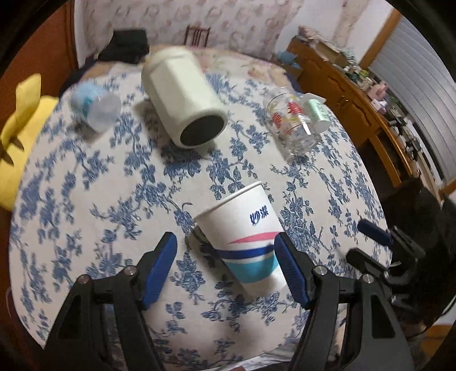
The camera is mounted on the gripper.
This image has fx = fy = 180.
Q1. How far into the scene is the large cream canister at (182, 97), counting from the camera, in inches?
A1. 6.2 inches

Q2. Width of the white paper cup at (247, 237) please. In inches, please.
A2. 2.2 inches

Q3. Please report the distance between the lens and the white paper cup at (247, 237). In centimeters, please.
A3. 12.0 centimeters

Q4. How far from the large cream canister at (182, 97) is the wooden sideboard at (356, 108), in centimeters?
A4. 143.0 centimeters

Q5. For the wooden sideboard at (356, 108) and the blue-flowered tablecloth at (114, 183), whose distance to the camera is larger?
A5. the wooden sideboard

